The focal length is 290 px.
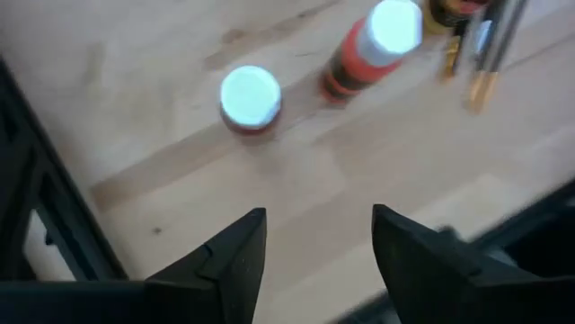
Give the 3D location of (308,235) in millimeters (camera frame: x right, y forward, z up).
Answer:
(16, 246, -59)

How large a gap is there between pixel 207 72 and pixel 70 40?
108 mm

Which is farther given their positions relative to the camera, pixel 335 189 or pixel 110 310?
pixel 335 189

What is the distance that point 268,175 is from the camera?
0.792ft

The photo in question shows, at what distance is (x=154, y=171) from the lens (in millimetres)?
235

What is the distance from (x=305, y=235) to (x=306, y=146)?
0.245 feet

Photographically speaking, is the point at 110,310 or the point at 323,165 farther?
the point at 323,165

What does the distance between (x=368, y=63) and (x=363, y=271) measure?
174mm

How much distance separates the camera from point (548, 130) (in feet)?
0.832

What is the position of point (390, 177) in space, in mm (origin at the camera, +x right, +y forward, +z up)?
(85, 248, -10)

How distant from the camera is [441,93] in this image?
0.246 metres

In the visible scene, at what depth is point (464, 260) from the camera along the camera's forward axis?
0.064 meters

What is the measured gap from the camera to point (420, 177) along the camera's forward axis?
249 mm

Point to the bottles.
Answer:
(250, 97)

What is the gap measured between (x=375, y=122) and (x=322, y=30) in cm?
8.8

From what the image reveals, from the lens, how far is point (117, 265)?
0.232 meters

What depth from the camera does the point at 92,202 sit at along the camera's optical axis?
23.2 cm
